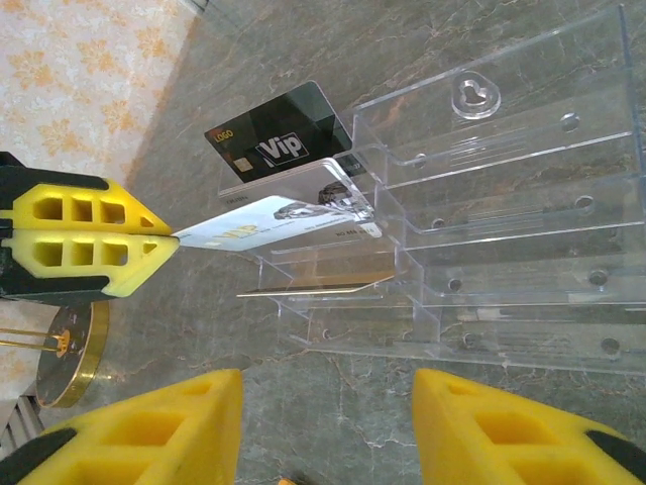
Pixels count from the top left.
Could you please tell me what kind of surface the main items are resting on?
A grey, marble-patterned surface
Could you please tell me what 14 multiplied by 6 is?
It is 84
How far into the scene is the surface at (385, 425), counting from the camera, in millimetres?
roughly 226 mm
Kindly provide the distance between the surface at (209, 299) and the thin white plastic card at (267, 223). Measure in millimetres.
roughly 212 mm
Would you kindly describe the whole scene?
A yellow and black gripper reaches in from the left and holds a pale card beside a clear plastic rack with several compartments. Other cards, including a black one, are already in the rack, and two more yellow gripper fingers show at the bottom. Everything is above a grey veined surface, with a pale floral pattern and a round gold-rimmed object off to the left.
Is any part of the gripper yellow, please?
Yes, the gripper's fingers are yellow.
Is the black Vip card at (278, 136) less than 400 mm from the camera? Write 1 for yes and 0 for no.
1
